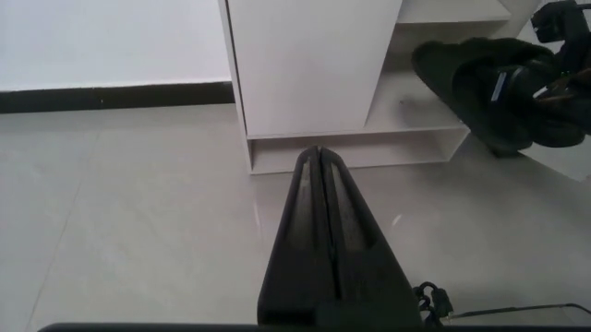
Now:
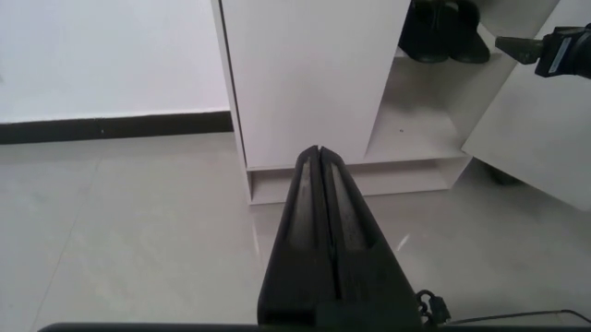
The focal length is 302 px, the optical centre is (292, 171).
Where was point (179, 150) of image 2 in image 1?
[179, 121]
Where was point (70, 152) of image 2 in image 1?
[70, 122]
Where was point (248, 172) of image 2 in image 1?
[249, 141]
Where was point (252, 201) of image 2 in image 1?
[253, 170]
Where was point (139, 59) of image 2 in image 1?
[138, 26]
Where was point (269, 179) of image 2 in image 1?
[270, 148]
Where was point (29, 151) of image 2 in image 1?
[28, 121]
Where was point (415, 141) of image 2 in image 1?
[414, 112]
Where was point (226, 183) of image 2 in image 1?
[227, 153]
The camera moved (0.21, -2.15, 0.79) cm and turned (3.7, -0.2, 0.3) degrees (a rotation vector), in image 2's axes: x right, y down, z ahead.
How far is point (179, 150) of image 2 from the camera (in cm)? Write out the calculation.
Same point in image 1: (179, 121)
Lens distortion: small
With the camera's turn undone = (179, 121) rotated by (-3.7, 0.2, -0.3) degrees = (181, 141)
Disparity in y = 141 - 150 = -9 px, too small to triangulate
Depth by eye ≈ 72.2 cm
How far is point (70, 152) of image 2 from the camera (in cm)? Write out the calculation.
Same point in image 1: (70, 122)
Lens distortion: small
With the camera's turn undone = (70, 122) rotated by (-3.7, 0.2, -0.3) degrees = (73, 143)
Disparity in y = 143 - 152 = -9 px, too small to triangulate
Depth by eye ≈ 70.7 cm
